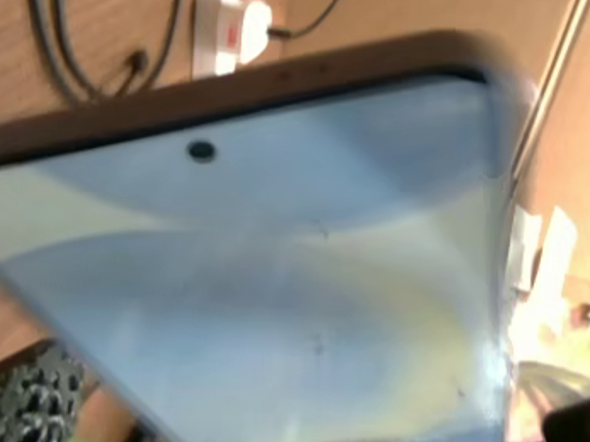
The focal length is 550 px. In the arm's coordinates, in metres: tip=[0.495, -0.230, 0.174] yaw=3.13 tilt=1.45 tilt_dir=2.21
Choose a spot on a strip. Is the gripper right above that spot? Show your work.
Strip: at (221, 19)
Going straight down, the gripper lands at: (342, 367)
Error right in the picture ≈ 0.213 m, after correcting for the viewing angle (in raw pixels, the point is left of the landing spot)
Error up in the picture ≈ -0.345 m, after correcting for the viewing angle (in raw pixels, the point is above the landing spot)
Picture right, in the arm's axes = (cos(yaw), sin(yaw)) = (cos(3.13), sin(3.13)) = (-1.000, 0.012)
Picture up, in the arm's axes = (-sin(yaw), cos(yaw)) = (-0.012, -1.000)
Move = error right · picture right + error up · picture up = 0.213 · (-1.000, 0.012) + (-0.345) · (-0.012, -1.000) = (-0.209, 0.348) m
Goal = tip + move = (0.495, -0.230) + (-0.209, 0.348) = (0.286, 0.118) m
Distance to move = √((-0.209)² + 0.348²) = 0.406 m
Lined up (within 0.02 m)? 0.406 ≥ 0.02, so no
